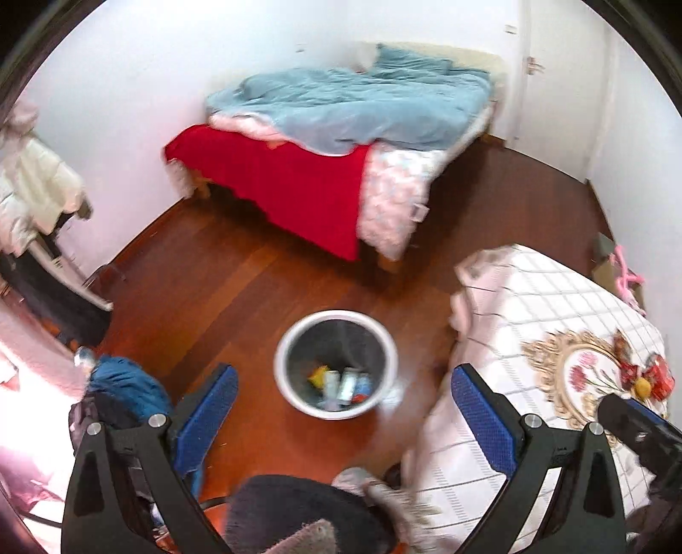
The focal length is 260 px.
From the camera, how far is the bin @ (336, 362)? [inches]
roughly 28.1 inches

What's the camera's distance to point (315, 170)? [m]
roughly 0.757 metres

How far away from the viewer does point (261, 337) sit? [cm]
roughly 85.1 centimetres

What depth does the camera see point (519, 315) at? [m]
roughly 0.360 metres

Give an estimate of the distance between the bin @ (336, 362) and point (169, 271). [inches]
roughly 38.4 inches

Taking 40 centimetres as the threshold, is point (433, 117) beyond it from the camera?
yep

